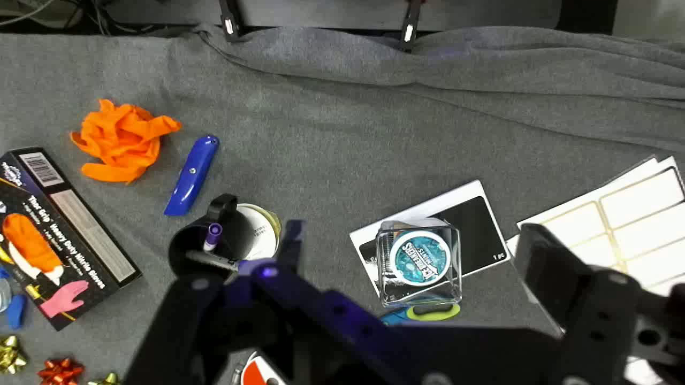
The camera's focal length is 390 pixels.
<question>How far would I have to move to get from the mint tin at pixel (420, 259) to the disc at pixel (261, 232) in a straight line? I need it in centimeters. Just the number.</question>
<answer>22</answer>
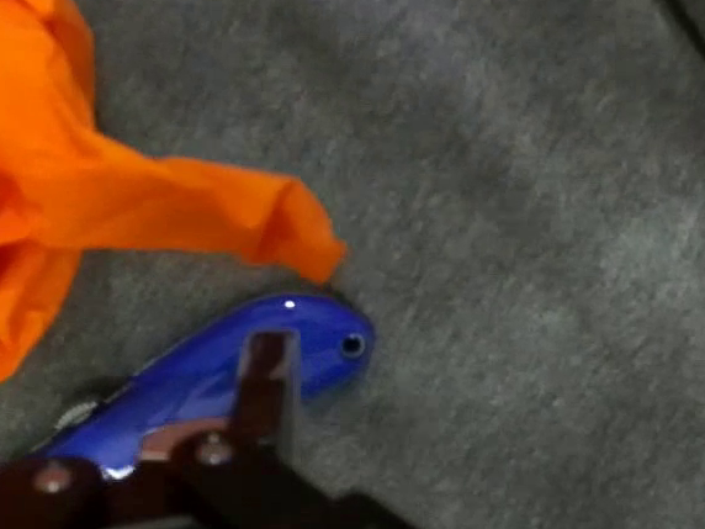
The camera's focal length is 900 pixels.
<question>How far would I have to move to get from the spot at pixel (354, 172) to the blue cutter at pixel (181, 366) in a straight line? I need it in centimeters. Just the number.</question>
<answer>6</answer>
